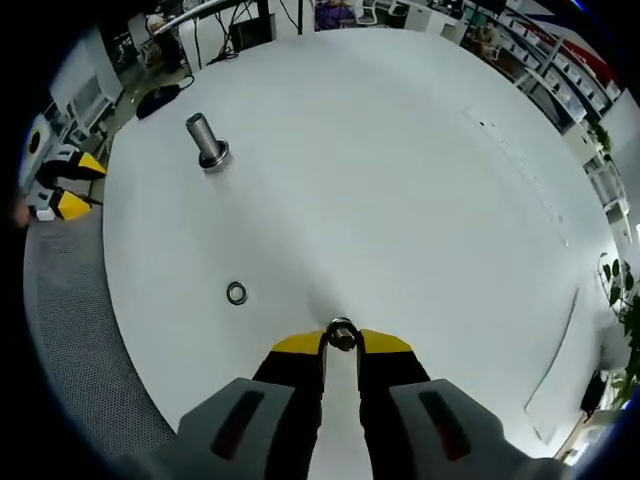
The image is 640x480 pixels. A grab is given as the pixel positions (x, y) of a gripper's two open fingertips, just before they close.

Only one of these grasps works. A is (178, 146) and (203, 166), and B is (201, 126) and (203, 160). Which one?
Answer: B

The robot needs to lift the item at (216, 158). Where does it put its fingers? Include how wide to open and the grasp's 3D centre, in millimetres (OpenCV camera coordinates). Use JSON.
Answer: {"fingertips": [[189, 150], [222, 132]], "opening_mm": 38, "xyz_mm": [-124, -96, 163]}

